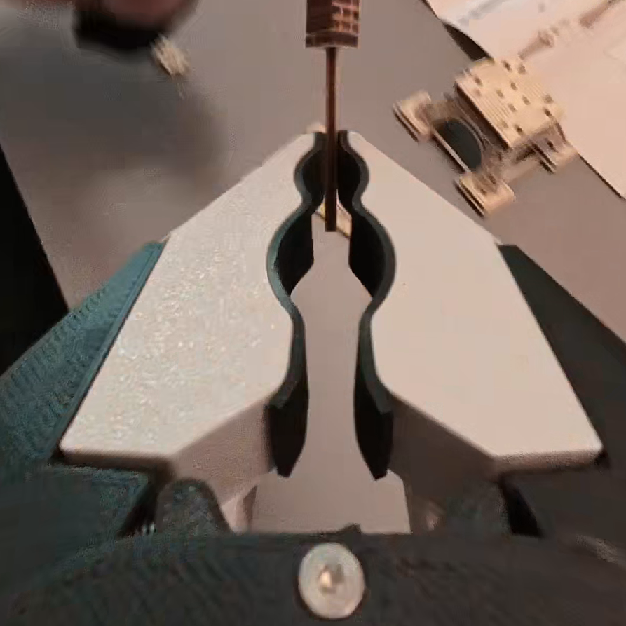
Query: Between the spot at (106, 392) and the spot at (416, 60), what's closest to the camera?
Result: the spot at (106, 392)
Query: Between the spot at (132, 69) and the spot at (188, 362), what's closest to the camera?
Result: the spot at (188, 362)
Query: Between the spot at (488, 170) and the spot at (261, 222), what's closest to the camera?
Result: the spot at (261, 222)
Query: Can you tell if the spot at (591, 308) is more than 9 inches away from the camera? True or false?
Result: true
